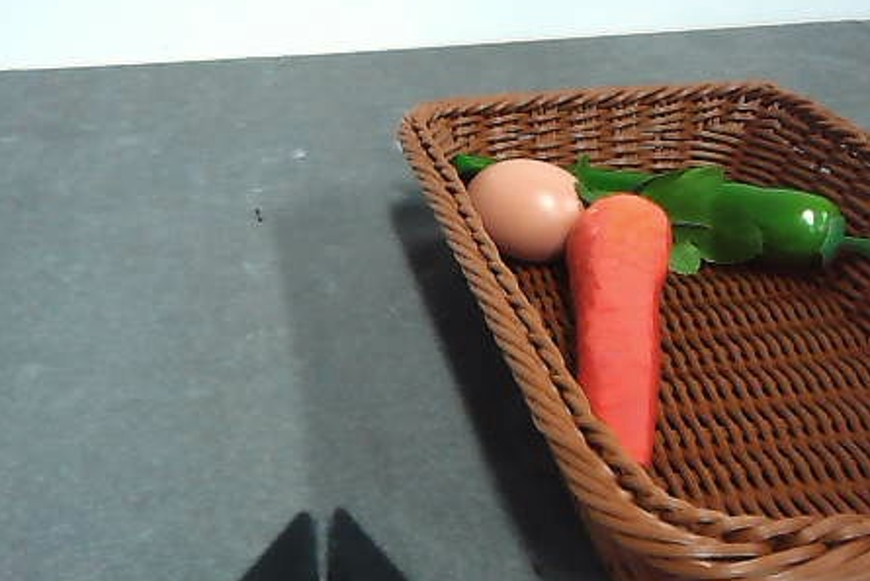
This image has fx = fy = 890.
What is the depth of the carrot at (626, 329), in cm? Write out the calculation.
Real span ≈ 2.9 cm
Endpoints: (575, 325), (660, 332)
Span in pixels = √((660 − 575)² + (332 − 325)²) = 85 px
Distance from the camera = focal length × real span / span in pixels = 890 × 2.9 / 85 = 30.4 cm
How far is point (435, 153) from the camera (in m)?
0.390
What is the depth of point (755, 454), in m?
0.291
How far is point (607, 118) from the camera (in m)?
0.441
